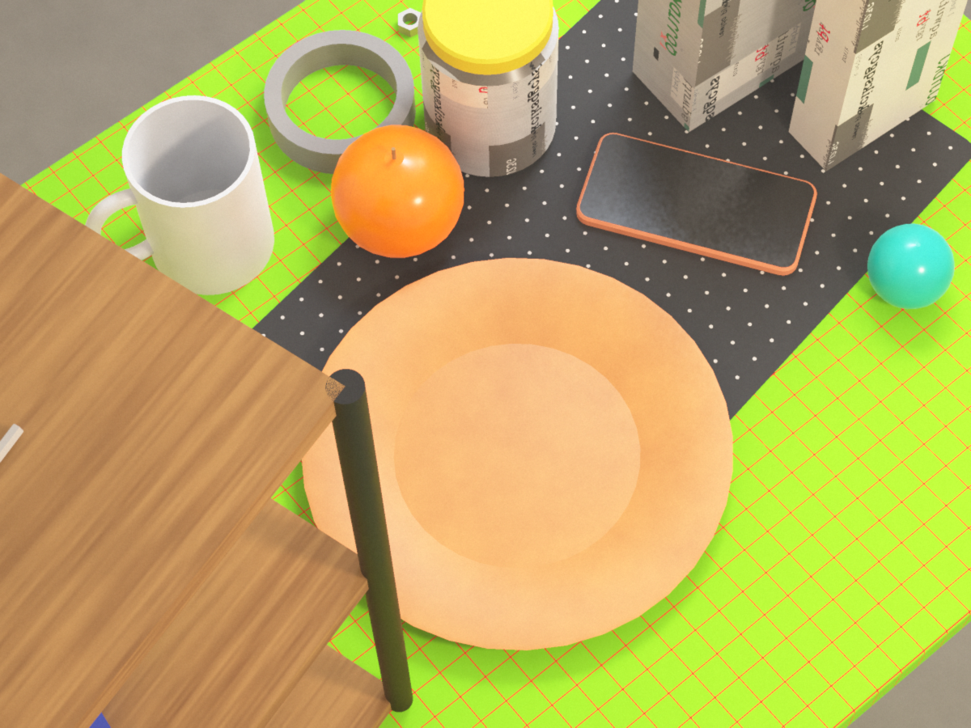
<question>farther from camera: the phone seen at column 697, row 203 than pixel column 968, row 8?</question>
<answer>no</answer>
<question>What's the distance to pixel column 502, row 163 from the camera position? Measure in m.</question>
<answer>around 1.29 m</answer>
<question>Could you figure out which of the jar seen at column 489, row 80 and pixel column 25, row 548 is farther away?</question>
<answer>the jar seen at column 489, row 80</answer>
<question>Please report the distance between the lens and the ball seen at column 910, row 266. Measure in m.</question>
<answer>around 1.22 m</answer>
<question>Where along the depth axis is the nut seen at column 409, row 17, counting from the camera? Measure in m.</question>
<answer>around 1.36 m</answer>
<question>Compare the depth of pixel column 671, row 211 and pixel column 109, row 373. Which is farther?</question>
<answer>pixel column 671, row 211</answer>
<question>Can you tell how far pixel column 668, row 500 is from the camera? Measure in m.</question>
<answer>around 1.19 m</answer>
